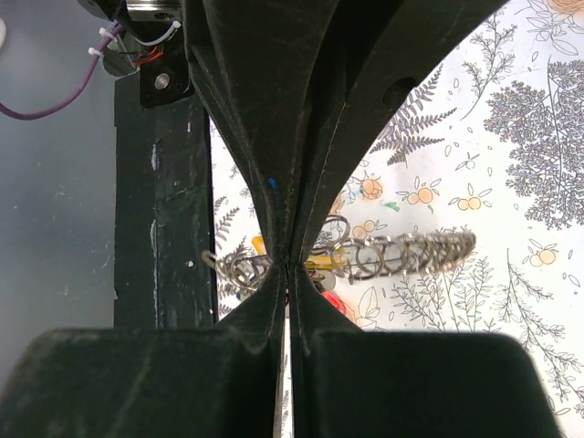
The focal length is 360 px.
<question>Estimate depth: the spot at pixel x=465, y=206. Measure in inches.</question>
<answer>10.9 inches</answer>
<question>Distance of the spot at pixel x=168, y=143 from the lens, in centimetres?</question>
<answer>39.5 centimetres</answer>
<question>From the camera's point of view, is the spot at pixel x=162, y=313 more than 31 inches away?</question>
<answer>no</answer>
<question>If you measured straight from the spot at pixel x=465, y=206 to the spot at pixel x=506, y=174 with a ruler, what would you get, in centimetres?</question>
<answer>3.8 centimetres</answer>
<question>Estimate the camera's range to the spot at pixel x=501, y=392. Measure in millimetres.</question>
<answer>30 millimetres</answer>
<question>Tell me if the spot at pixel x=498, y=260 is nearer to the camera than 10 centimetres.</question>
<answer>no</answer>
